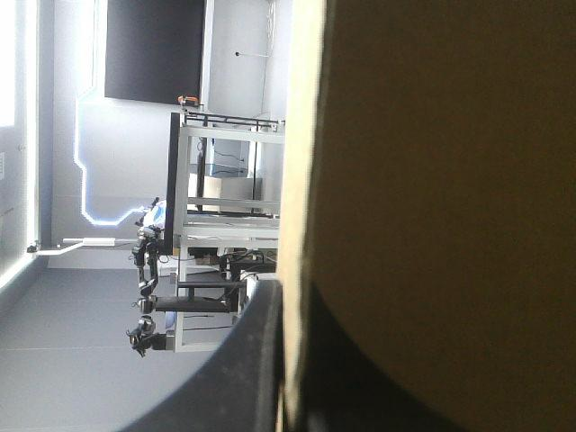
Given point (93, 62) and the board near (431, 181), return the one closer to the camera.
The board near (431, 181).
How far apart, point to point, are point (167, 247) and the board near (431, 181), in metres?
2.53 metres.
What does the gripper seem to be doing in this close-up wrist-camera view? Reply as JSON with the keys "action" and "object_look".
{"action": "holding or touching", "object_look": "large flat tan surface with a pale edge"}
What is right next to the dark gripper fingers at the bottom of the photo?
The pale edge of a tan panel
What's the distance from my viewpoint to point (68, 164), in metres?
4.67 metres.
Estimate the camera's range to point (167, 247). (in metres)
2.50 metres.
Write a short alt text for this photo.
Gripper at a tan panel's edge, sideways room behind
